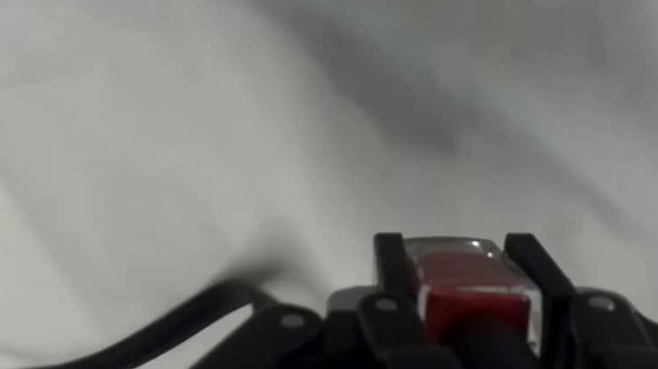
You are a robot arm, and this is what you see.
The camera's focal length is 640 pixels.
Input: Is the spot at [95, 328] set back farther from the camera than the spot at [590, 305]?
1: Yes 2: No
Output: 1
Input: Out of the dark-red polish bottle at [474, 295] and the spot at [65, 97], which one is the farther away?
1: the spot at [65, 97] 2: the dark-red polish bottle at [474, 295]
Output: 1
Input: Work out how far the spot at [362, 86] is from the camera's viewpoint.
1: 36.9 cm 2: 24.1 cm
Output: 2
Input: Quick one: depth of the spot at [249, 330]?
1: 16.7 cm 2: 11.8 cm
Output: 2
Input: What depth does the camera see the spot at [584, 302] at?
1: 6.4 cm 2: 12.8 cm
Output: 2
Input: If you measured straight from the spot at [249, 330] to the dark-red polish bottle at [474, 295] with a ruler, what would you get?
1: 5.2 cm 2: 11.1 cm 3: 50.8 cm 4: 23.7 cm
Output: 1
Input: the depth at the spot at [549, 106]?
1: 12.9 cm 2: 23.7 cm 3: 43.3 cm 4: 7.1 cm
Output: 2
